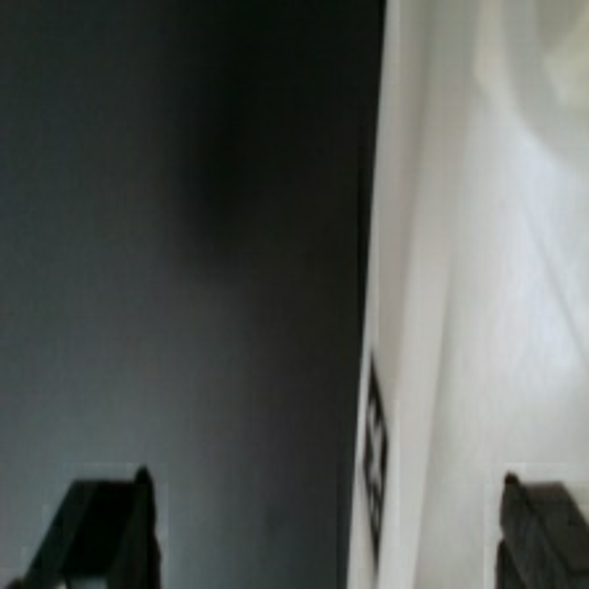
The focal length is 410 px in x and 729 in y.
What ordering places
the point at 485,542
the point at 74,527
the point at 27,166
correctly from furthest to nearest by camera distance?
the point at 485,542, the point at 27,166, the point at 74,527

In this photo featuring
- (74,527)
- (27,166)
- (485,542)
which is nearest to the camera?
(74,527)

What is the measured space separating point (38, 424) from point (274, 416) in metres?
0.062

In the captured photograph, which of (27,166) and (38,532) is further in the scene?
(38,532)

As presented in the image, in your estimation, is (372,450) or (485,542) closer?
(372,450)

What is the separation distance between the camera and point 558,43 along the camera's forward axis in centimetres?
8.4

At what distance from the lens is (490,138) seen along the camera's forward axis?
88mm

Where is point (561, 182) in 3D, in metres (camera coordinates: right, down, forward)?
(0.057, -0.013, 0.091)

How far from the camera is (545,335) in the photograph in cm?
9.9

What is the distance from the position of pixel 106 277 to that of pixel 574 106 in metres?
0.105

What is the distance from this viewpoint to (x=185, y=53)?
3.40 inches

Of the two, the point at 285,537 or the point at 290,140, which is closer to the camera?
the point at 290,140

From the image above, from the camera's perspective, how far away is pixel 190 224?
0.313 ft

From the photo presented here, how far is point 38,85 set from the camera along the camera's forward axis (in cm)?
8.8

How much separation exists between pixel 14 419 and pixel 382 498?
9.4 cm

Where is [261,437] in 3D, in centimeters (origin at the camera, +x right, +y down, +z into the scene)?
(-1.0, 2.2, 11.0)

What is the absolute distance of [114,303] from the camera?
10.0cm

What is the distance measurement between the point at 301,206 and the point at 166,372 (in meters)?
0.042

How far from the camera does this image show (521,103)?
0.285 ft

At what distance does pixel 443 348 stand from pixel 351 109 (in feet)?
0.130

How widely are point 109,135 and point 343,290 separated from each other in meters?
0.056

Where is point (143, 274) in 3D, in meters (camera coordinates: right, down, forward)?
(-0.037, -0.002, 0.098)

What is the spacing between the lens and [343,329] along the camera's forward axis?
0.102 metres
